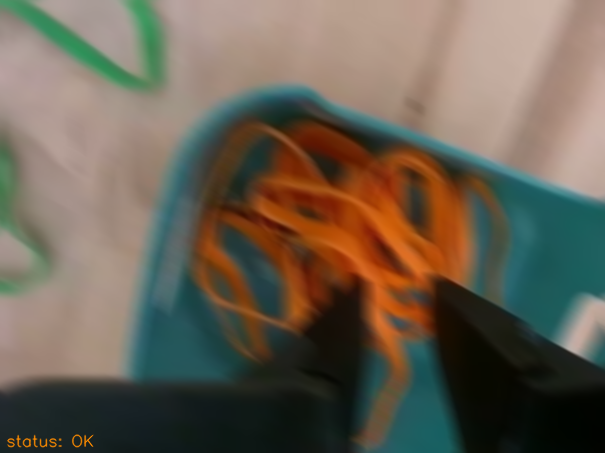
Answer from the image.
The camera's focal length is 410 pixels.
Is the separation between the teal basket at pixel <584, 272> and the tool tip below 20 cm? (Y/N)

Y.

